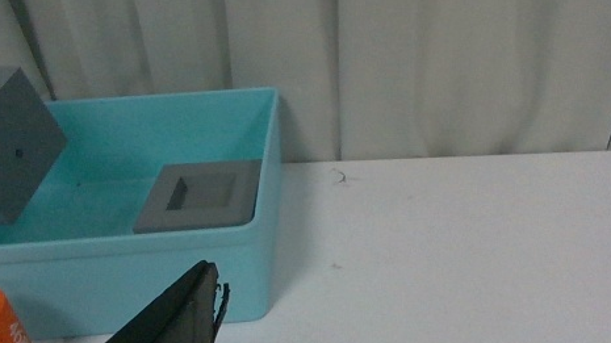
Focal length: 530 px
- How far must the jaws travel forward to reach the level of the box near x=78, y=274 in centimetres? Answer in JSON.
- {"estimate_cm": 19.7}
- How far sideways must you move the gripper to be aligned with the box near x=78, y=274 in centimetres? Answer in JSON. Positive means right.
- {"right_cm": -21.2}
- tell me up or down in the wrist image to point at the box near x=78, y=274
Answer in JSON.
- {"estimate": "down"}
